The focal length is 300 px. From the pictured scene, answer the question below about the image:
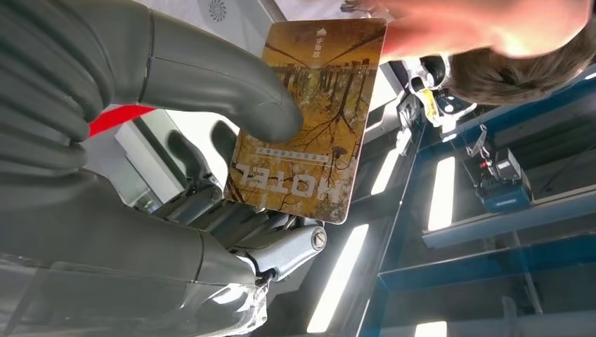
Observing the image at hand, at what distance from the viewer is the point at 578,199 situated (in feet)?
5.46

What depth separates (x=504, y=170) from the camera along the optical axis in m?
1.76

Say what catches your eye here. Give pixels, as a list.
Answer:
- yellow-brown card [310, 105]

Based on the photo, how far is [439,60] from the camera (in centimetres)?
159.1

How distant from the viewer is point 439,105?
1787mm
